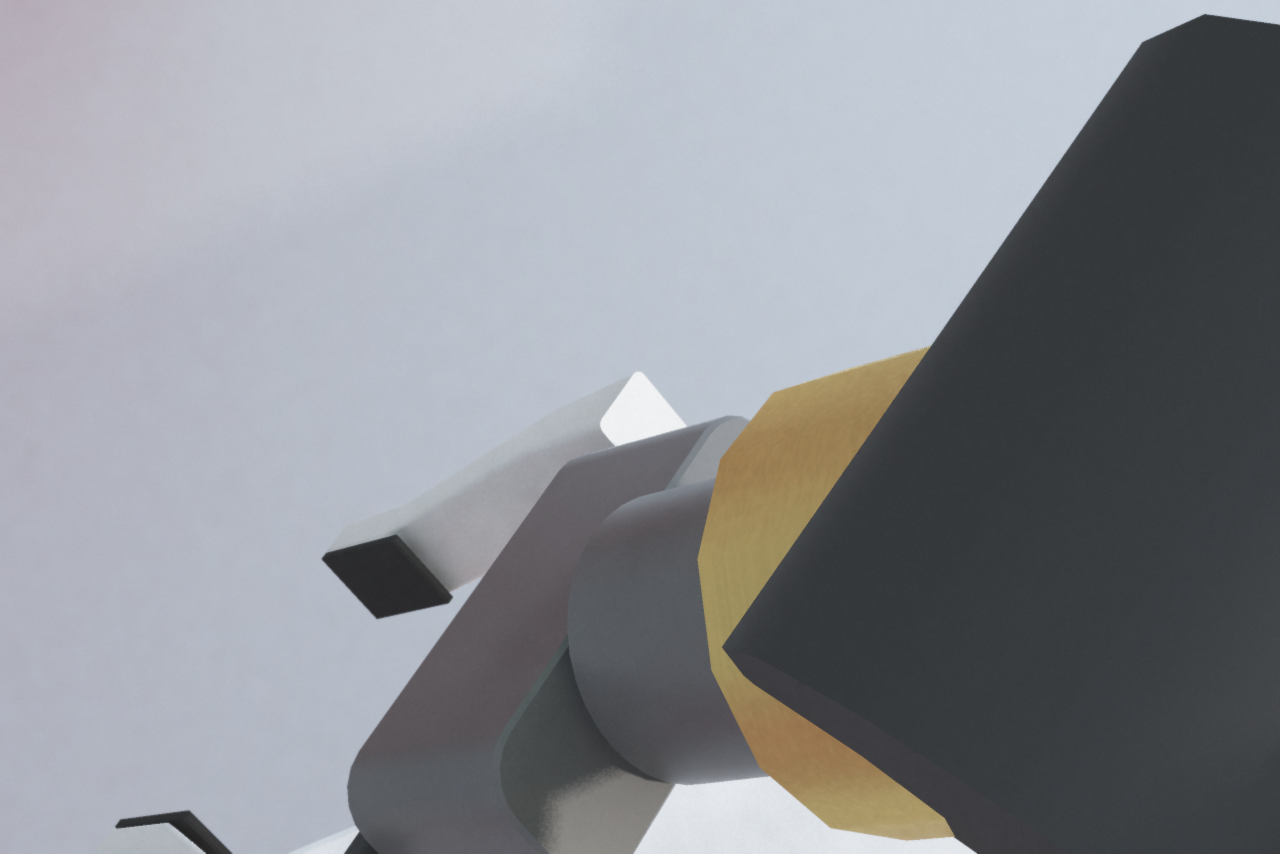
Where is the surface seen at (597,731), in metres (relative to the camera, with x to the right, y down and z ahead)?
(-0.007, 0.052, 0.427)

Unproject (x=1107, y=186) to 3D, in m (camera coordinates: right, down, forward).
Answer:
(0.063, -0.032, 0.335)

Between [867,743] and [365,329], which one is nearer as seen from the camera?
[867,743]

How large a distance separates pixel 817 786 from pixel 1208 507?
0.318ft

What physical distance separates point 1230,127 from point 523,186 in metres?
1.276

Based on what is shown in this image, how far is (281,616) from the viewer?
1.544 meters

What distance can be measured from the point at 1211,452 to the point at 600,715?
145 mm

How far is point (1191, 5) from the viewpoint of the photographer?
5.260 ft

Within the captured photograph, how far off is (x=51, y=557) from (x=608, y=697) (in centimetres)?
119.0

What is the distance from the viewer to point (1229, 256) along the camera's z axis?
1.035 feet

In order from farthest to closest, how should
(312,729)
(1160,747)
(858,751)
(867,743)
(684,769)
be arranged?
(312,729) → (684,769) → (858,751) → (867,743) → (1160,747)

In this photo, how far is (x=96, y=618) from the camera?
5.065ft

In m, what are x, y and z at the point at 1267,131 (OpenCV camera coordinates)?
(0.081, -0.038, 0.320)

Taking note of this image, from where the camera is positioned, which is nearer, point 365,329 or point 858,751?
point 858,751

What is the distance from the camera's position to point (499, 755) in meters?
0.413

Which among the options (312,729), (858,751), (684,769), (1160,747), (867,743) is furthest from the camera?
(312,729)

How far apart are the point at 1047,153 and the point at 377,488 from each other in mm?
476

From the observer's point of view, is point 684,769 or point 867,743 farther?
point 684,769

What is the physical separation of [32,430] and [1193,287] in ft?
4.352

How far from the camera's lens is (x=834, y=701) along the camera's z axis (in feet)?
1.030

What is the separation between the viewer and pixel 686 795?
0.824 meters

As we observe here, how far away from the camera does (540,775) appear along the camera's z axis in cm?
41.7

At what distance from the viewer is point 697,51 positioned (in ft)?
5.248
